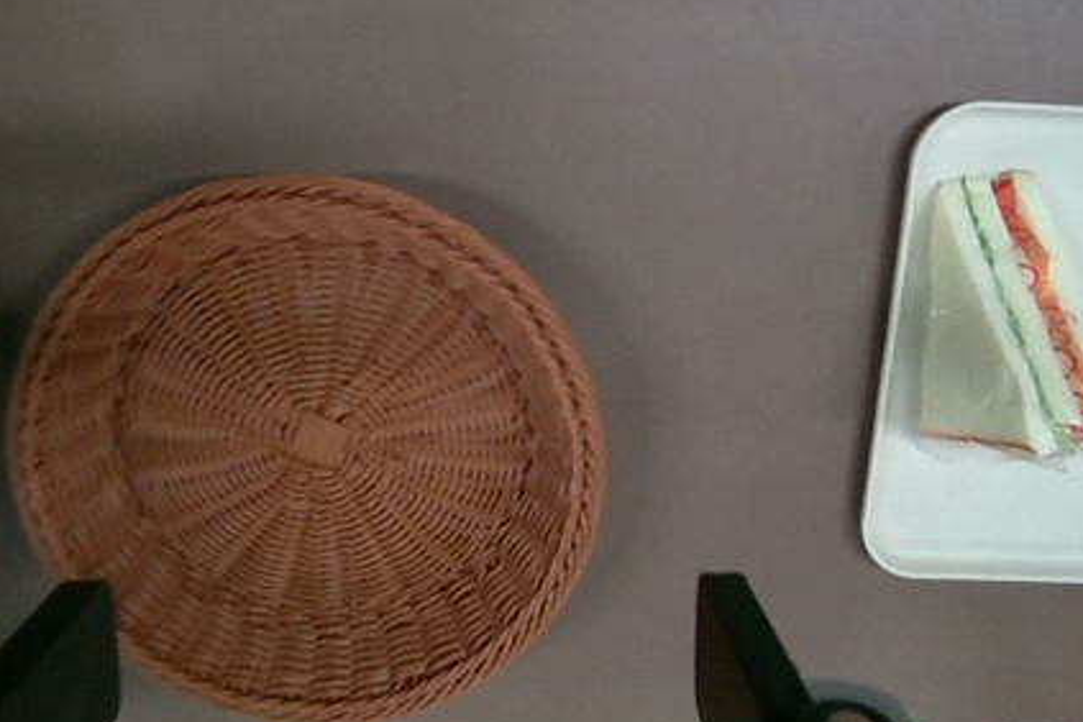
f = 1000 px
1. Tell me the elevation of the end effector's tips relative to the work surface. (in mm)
362 mm
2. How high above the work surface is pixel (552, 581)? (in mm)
59 mm
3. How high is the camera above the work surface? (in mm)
509 mm
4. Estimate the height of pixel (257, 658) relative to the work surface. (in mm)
37 mm
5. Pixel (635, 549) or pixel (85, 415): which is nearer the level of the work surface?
pixel (635, 549)
